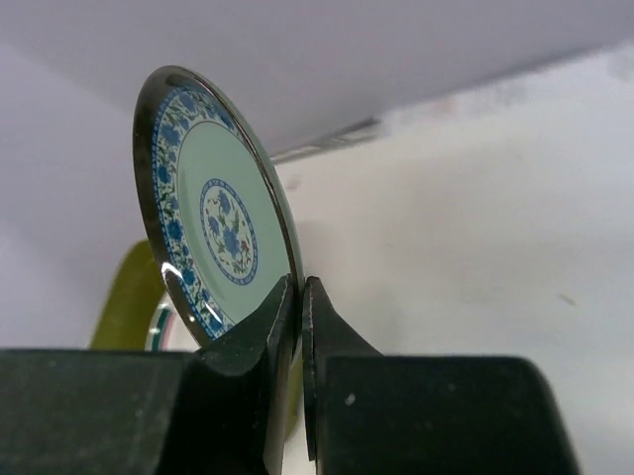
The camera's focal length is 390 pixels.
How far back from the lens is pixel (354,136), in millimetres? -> 663 millimetres
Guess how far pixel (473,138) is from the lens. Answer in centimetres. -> 47.3 centimetres
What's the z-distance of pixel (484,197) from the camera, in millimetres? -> 428 millimetres
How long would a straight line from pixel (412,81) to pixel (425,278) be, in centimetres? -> 26.9 centimetres
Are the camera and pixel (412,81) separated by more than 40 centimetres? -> Yes
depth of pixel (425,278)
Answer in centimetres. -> 44.3 centimetres
